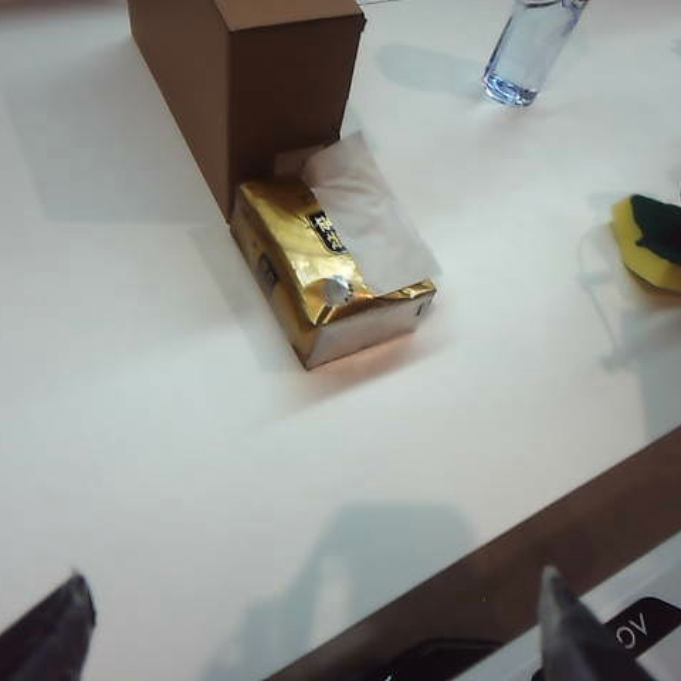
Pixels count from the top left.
Increasing the gripper's distance from the brown cardboard box at column 253, row 74 requires a lateral move to the right.
Along the image's vertical axis, the brown cardboard box at column 253, row 74 is displaced from the tissue pack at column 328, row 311 in this direction: up.
